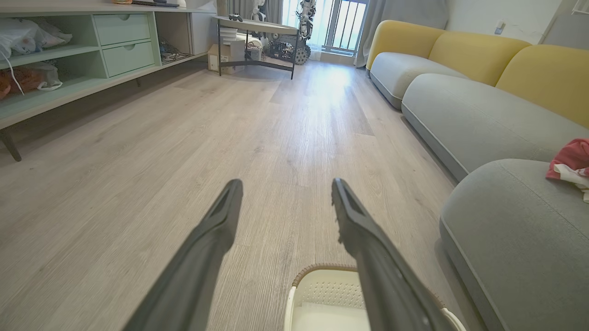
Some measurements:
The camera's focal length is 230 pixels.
### Between the seat seen at (515, 239) and the surface at (433, 234), how much farther out is the latter, in inches? Answer in JSON.
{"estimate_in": 13.1}

### Between the surface at (479, 224) and the surface at (322, 60), how much farther out is the latter, in inches? Answer in JSON.
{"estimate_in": 119.5}

### Between the basket seen at (321, 292) and the surface at (242, 95), how much farther out is the latter, in inches? Answer in JSON.
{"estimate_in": 49.9}

### What's the distance from my viewpoint to the surface at (493, 212), in inches? Answer in JSON.
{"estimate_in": 19.6}

### What distance separates the surface at (381, 64) from the camera, in inches? Answer in JSON.
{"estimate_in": 91.4}

